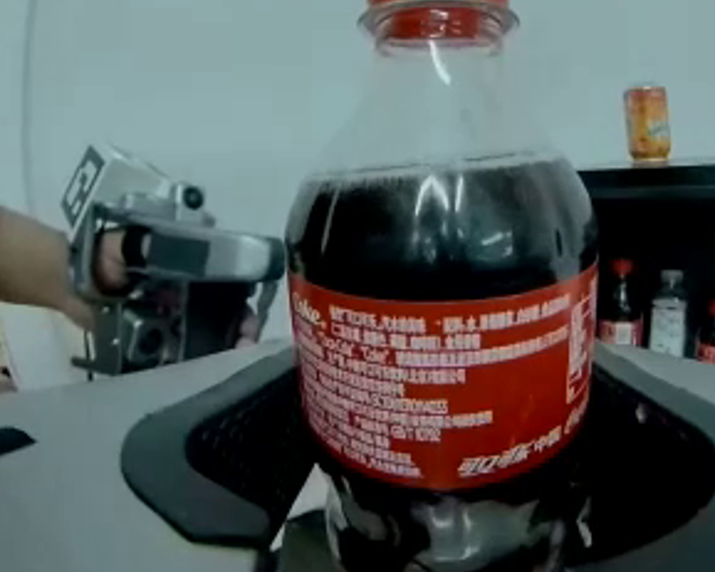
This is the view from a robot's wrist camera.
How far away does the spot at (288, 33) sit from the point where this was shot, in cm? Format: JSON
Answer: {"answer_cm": 76.5}
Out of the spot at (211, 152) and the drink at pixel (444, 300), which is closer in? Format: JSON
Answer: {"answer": "drink at pixel (444, 300)"}
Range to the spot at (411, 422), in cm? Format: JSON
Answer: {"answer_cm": 7.8}
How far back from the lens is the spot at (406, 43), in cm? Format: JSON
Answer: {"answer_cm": 7.2}
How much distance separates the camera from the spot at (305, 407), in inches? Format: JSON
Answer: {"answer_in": 4.1}
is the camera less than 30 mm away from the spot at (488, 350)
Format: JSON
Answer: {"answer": false}
